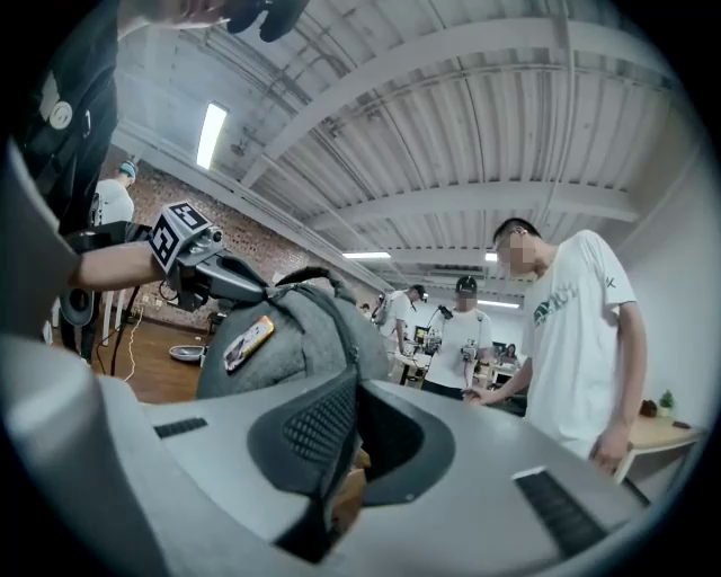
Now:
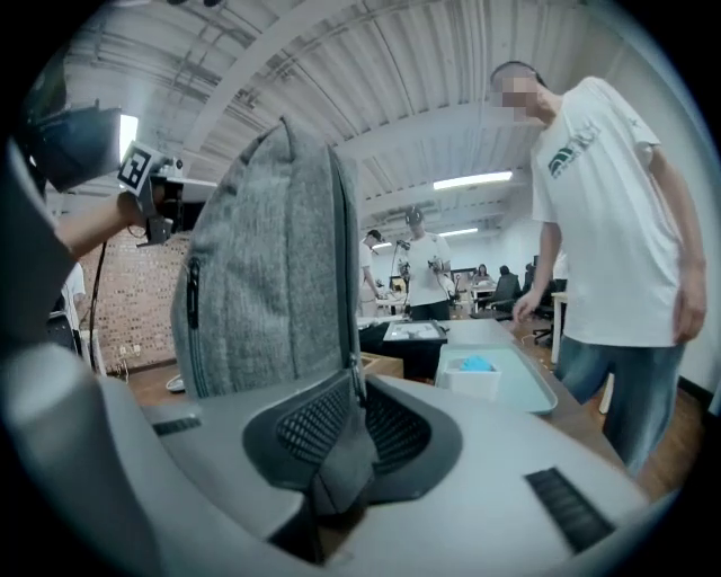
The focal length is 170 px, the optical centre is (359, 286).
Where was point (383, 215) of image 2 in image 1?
[429, 267]
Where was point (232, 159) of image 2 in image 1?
[304, 177]
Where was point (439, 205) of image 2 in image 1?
[486, 272]
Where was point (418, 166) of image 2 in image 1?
[476, 231]
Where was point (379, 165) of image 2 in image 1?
[437, 220]
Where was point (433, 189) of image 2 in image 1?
[484, 257]
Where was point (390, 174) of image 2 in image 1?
[446, 231]
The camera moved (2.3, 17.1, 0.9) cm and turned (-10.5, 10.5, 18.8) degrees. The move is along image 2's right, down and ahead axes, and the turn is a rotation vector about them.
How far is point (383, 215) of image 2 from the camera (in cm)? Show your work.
In image 1: (429, 267)
Lens distortion: small
Without the rotation = (429, 267) rotated by (10.5, -10.5, -18.8) degrees = (383, 220)
Shift in y = 220 - 215 = 5 px, too small to triangulate
Depth by eye: about 432.5 cm
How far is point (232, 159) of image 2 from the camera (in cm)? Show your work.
In image 1: (304, 177)
Lens distortion: too large to triangulate
Depth by eye: about 178.5 cm
